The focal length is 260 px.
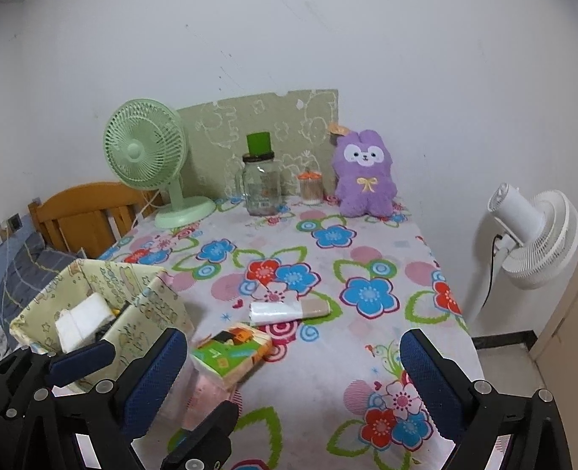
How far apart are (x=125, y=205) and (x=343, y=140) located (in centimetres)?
72.5

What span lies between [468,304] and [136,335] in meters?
1.01

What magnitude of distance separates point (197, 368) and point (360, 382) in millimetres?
164

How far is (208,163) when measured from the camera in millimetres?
704

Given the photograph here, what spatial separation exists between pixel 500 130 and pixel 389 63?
1.184ft

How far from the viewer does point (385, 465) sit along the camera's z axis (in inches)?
5.39

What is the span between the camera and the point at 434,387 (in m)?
0.07

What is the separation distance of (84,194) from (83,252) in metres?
0.28

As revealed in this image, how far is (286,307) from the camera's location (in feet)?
0.99

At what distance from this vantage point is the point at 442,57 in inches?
18.04

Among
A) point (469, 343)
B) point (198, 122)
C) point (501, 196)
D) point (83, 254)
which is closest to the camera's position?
point (469, 343)

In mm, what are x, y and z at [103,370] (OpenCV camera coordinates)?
(-155, 108, 154)

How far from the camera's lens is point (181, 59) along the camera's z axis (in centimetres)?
56.1

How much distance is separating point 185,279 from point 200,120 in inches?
18.54

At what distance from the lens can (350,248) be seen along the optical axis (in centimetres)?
43.7

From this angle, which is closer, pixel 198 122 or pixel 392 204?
pixel 392 204

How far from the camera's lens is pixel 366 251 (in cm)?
42.7

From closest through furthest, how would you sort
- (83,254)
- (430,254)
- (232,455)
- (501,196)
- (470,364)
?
1. (232,455)
2. (470,364)
3. (430,254)
4. (501,196)
5. (83,254)

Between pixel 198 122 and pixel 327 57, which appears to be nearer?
pixel 327 57

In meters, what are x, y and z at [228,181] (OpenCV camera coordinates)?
(-0.172, -0.155, 0.721)

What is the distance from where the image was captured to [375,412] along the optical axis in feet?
0.61

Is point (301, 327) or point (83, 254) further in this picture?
point (83, 254)

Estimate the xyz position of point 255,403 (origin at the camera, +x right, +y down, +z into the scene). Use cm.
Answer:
(-3.2, 15.7, 20.7)
